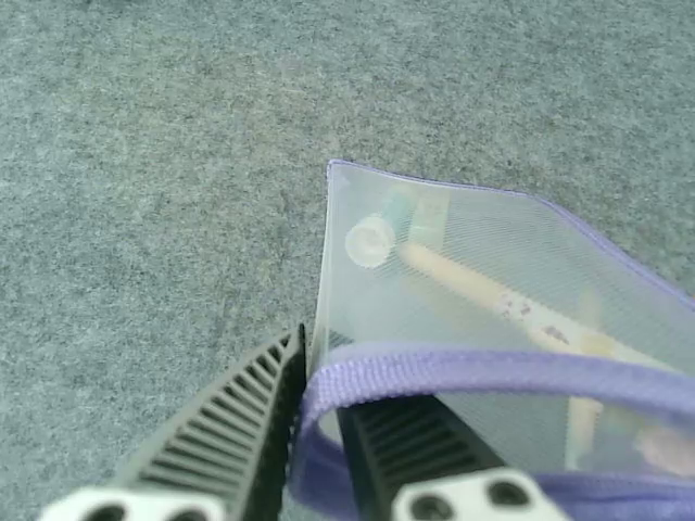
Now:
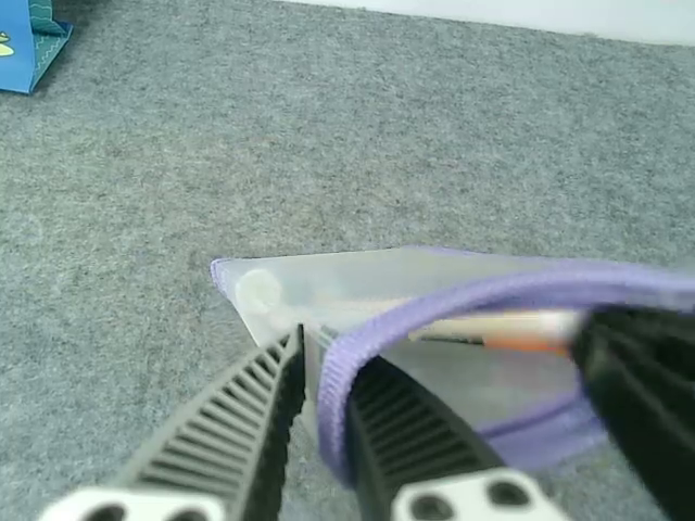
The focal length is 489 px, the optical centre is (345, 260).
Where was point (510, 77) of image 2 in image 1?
[665, 25]
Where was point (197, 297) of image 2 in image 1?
[279, 243]
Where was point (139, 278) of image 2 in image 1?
[221, 214]
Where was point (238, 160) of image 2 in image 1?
[336, 93]
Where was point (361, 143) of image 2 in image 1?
[476, 89]
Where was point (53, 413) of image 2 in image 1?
[129, 343]
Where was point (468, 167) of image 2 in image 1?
[598, 131]
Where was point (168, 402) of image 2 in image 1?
[242, 350]
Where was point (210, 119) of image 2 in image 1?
[310, 42]
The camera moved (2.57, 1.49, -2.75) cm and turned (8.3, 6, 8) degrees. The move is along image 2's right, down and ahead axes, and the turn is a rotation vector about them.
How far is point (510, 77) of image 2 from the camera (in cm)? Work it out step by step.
In image 1: (665, 25)
Lens distortion: small
Corrected for the turn = (665, 25) rotated by (-8.3, -6, -8) degrees = (554, 84)
Parallax in x = 554 − 510 = 44 px
Pixels from centre = 554 − 345 = 209 px
Depth = (focal length × move right − pixels from centre × move ahead) / parallax = (489 × 2.57 − 209 × (-2.75)) / 44 = (1256.73 − (-574.75)) / 44 = 1831.48 / 44 = 41.6 cm
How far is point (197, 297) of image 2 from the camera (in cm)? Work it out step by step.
In image 1: (279, 243)
Lens distortion: small
Corrected for the turn = (279, 243) rotated by (-8.3, -6, -8) degrees = (229, 328)
Parallax in x = 229 − 197 = 32 px
Pixels from centre = 229 − 345 = -116 px
Depth = (focal length × move right − pixels from centre × move ahead) / parallax = (489 × 2.57 − (-116) × (-2.75)) / 32 = (1256.73 − 319) / 32 = 937.73 / 32 = 29.3 cm
